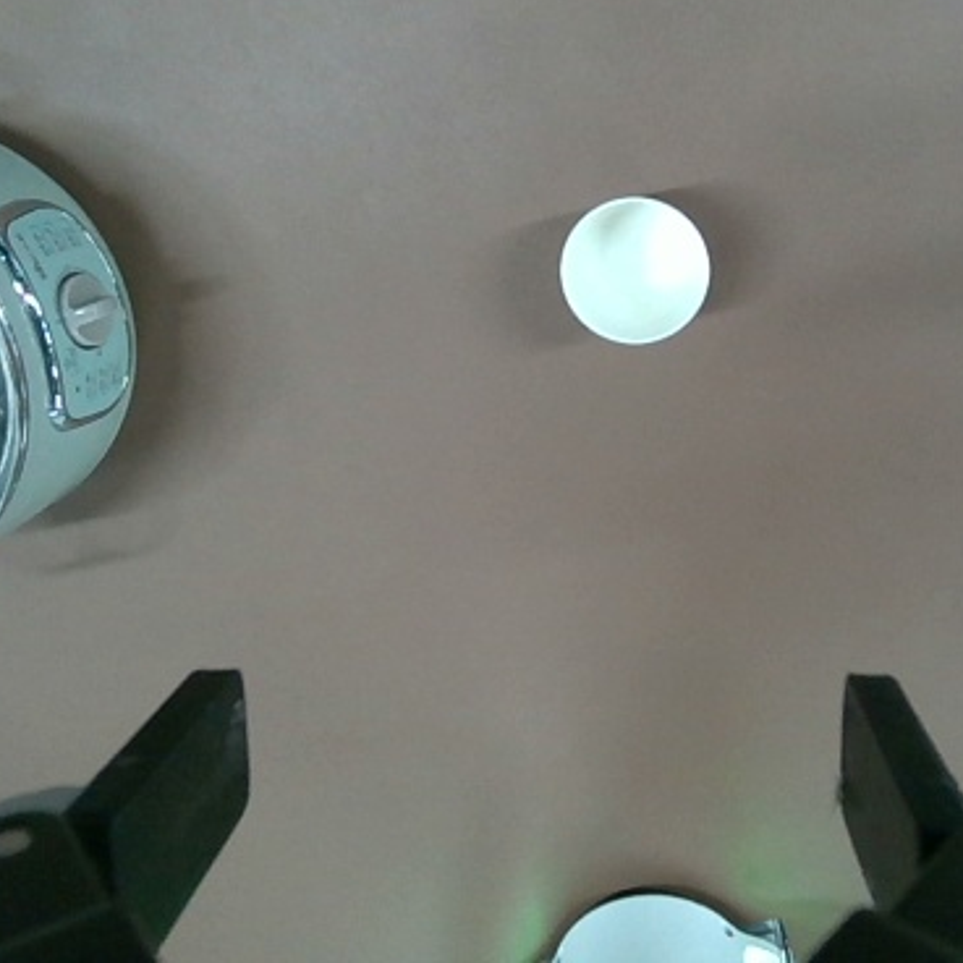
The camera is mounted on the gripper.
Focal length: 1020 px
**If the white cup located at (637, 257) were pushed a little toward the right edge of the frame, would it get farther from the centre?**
Yes

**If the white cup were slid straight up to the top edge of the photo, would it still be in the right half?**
Yes

